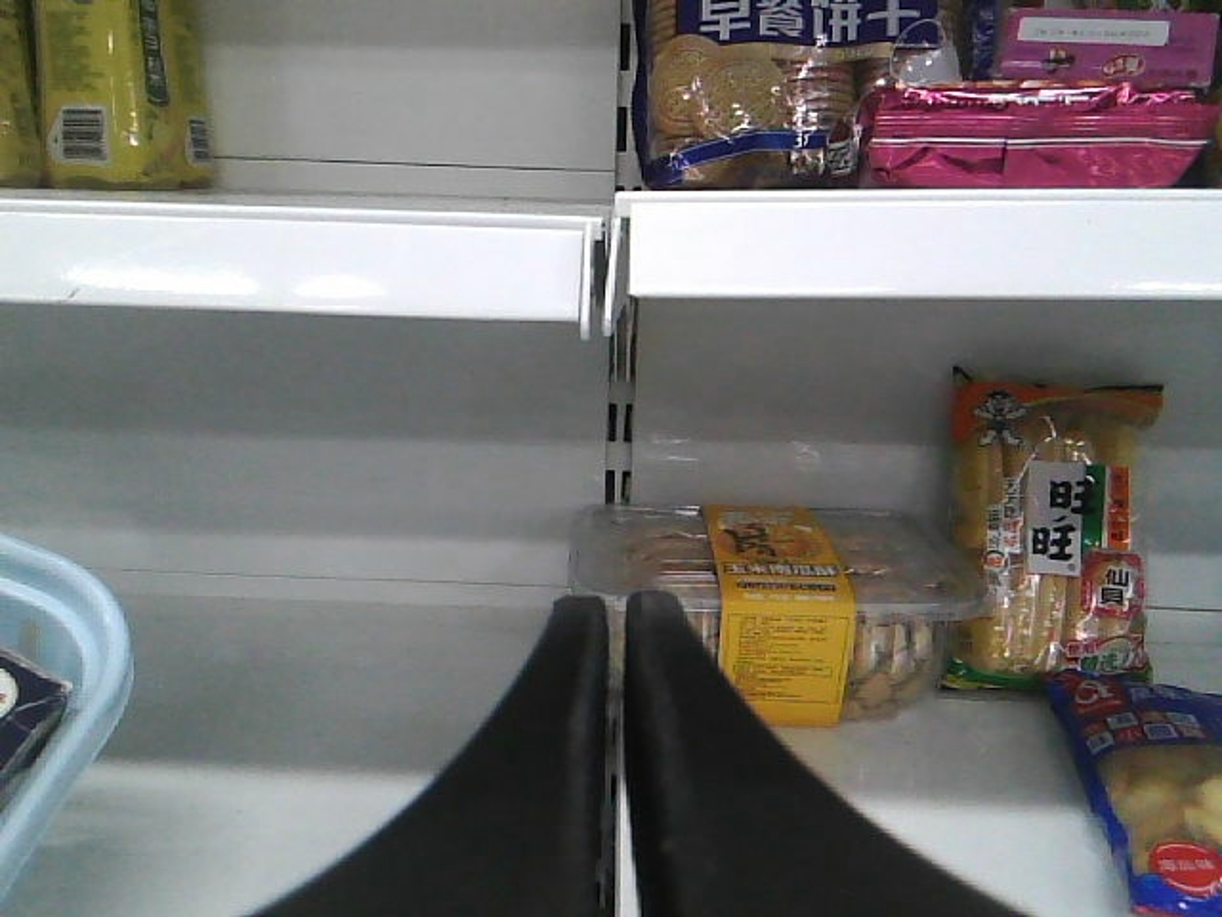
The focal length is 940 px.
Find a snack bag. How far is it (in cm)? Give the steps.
Pixel: (1045, 453)
Edge pixels: (1042, 674), (1059, 386)
Size in the image = sqrt((1059 - 1042)^2 + (674 - 386)^2) = 289 px
True size: about 18.2 cm
Depth = focal length * true size / size in the image = 940 * 18.2 / 289 = 59.2 cm
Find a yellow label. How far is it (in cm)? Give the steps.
Pixel: (787, 591)
Edge pixels: (721, 620), (854, 606)
Size in the image = sqrt((854 - 721)^2 + (620 - 606)^2) = 134 px
True size: about 7.2 cm
Depth = focal length * true size / size in the image = 940 * 7.2 / 134 = 50.5 cm
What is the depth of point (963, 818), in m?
0.48
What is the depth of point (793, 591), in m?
0.52
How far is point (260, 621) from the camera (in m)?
0.68
